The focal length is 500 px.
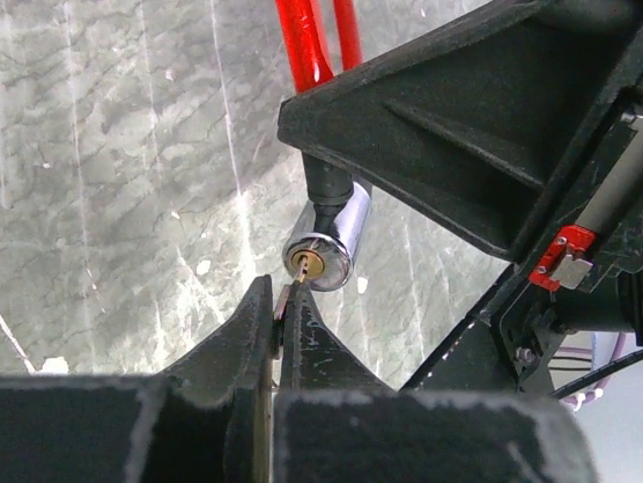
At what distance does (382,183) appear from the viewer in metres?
0.149

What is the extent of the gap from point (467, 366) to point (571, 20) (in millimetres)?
298

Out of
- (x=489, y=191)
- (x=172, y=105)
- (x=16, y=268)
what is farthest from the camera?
(x=172, y=105)

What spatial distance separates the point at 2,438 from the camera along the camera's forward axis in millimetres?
31

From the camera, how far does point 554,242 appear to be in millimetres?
123

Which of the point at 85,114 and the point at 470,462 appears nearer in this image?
the point at 470,462

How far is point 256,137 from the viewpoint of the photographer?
0.268 meters

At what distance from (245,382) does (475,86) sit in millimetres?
95

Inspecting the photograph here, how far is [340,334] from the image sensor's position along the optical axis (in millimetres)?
293

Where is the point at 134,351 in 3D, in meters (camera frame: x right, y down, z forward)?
(-0.082, 0.048, 0.217)

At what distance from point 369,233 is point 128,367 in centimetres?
16.4

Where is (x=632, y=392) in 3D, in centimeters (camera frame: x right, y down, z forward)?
(33.6, 16.3, 54.9)

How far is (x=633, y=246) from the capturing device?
113 millimetres

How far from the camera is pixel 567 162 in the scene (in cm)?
11.8

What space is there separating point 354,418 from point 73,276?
20.0cm

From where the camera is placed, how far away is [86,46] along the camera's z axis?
215 mm

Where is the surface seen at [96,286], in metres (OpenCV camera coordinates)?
(-0.096, 0.019, 0.209)

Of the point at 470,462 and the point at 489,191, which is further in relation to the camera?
the point at 489,191

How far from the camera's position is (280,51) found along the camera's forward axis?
0.936 ft

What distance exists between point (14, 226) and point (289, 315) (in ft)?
0.460

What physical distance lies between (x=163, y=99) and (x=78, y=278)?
0.093 meters

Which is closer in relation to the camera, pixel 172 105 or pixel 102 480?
pixel 102 480

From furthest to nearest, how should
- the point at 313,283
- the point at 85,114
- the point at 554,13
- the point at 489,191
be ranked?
1. the point at 85,114
2. the point at 313,283
3. the point at 489,191
4. the point at 554,13
